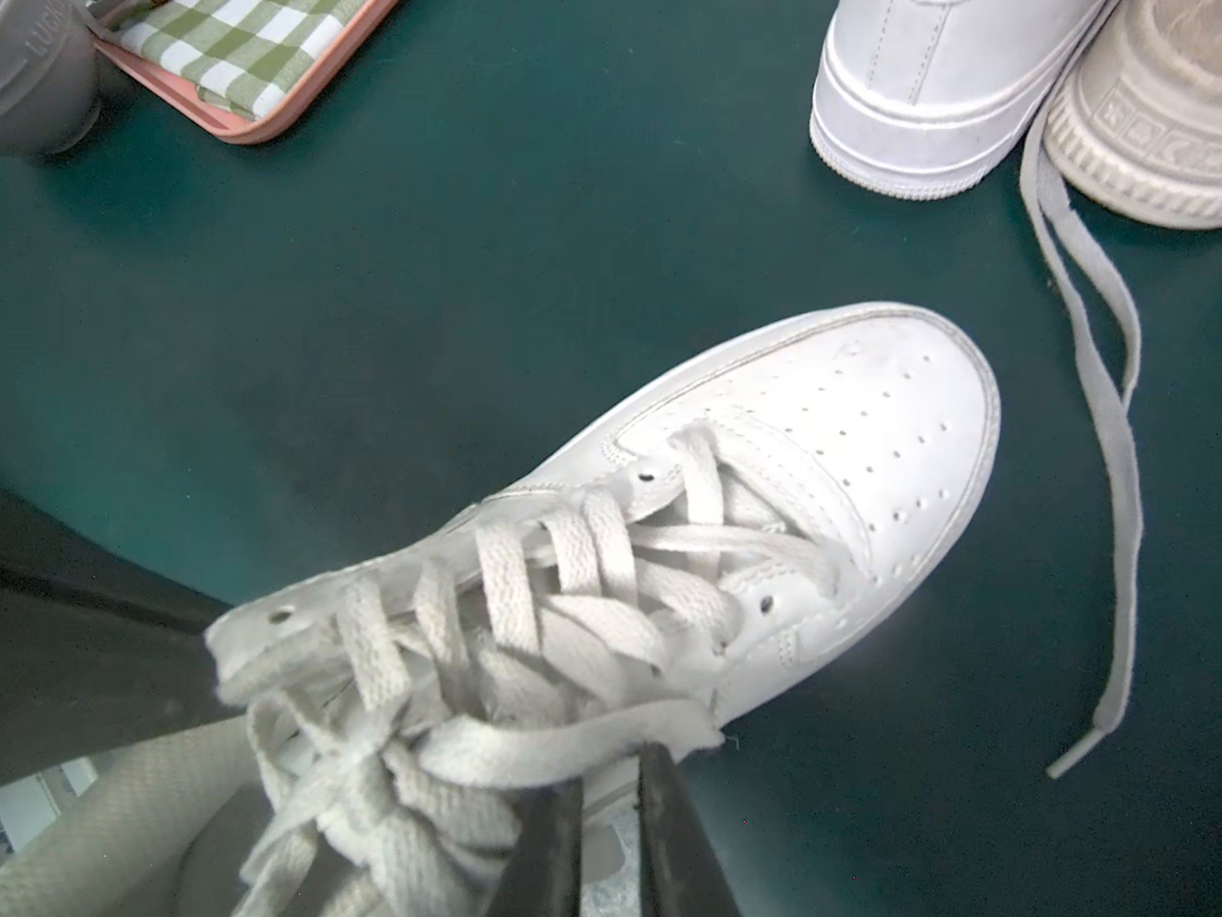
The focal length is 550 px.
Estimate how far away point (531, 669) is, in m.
0.096
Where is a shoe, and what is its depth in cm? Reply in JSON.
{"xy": [656, 583], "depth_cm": 10.8}
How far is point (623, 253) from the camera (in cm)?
23.8
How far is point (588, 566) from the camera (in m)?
0.105
